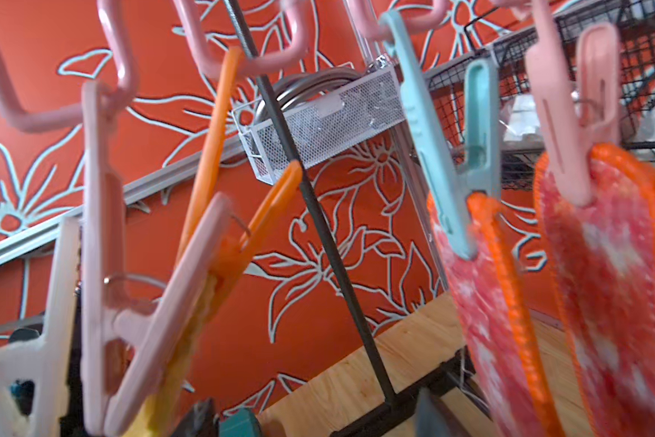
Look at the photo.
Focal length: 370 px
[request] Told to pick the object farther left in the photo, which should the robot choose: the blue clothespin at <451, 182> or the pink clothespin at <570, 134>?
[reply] the blue clothespin
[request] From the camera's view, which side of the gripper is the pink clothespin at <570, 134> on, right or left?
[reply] right
